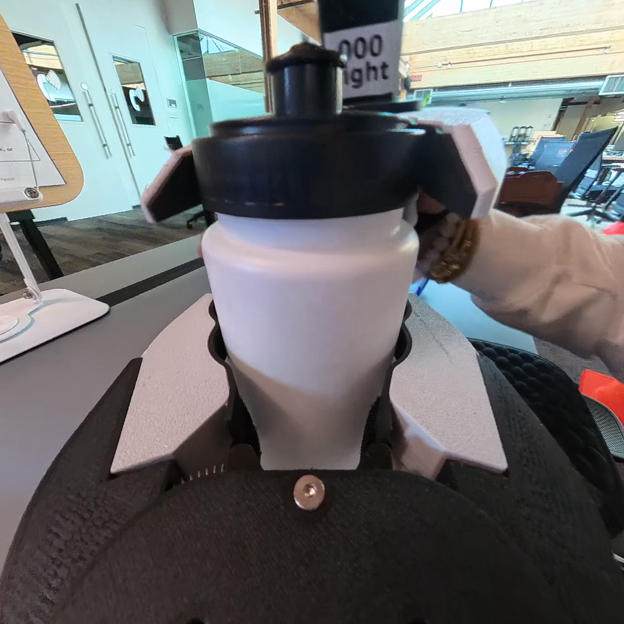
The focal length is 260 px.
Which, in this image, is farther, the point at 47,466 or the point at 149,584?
the point at 47,466

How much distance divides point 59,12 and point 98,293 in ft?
16.900

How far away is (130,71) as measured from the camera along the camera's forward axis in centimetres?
387.3

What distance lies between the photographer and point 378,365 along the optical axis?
8.8 centimetres

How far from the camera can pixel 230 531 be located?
0.146 ft

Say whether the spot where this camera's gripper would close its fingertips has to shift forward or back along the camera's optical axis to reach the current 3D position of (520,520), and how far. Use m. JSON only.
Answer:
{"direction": "back", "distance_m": 0.095}

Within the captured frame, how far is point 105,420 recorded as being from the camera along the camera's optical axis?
0.067 m

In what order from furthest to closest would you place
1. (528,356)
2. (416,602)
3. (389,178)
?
(528,356) > (389,178) > (416,602)

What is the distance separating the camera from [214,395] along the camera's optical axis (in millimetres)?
73

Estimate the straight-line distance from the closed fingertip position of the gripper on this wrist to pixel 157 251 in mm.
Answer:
614

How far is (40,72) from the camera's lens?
3.098m

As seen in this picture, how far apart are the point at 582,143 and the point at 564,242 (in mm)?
2253

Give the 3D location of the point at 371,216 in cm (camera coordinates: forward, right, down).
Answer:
(6.2, 1.4, -2.2)

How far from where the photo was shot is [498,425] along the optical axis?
6.5cm

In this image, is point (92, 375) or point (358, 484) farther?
point (92, 375)

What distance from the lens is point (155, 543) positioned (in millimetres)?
43

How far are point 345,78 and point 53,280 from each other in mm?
593

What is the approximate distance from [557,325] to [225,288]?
28.3 cm

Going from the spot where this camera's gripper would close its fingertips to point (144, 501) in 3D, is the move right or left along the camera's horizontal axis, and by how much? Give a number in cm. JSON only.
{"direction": "left", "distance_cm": 3.2}

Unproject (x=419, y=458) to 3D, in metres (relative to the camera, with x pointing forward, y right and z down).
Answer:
(0.065, 0.027, 0.036)

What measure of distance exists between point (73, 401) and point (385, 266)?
0.322m

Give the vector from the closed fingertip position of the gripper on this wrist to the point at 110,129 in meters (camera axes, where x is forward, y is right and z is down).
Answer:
(3.675, -2.931, -2.657)

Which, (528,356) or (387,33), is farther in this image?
(528,356)

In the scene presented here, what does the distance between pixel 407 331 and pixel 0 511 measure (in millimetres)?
283

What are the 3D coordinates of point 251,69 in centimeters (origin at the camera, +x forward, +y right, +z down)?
(493.4, -114.2, -457.9)

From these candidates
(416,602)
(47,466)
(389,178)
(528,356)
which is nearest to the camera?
(416,602)

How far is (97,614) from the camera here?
0.121ft
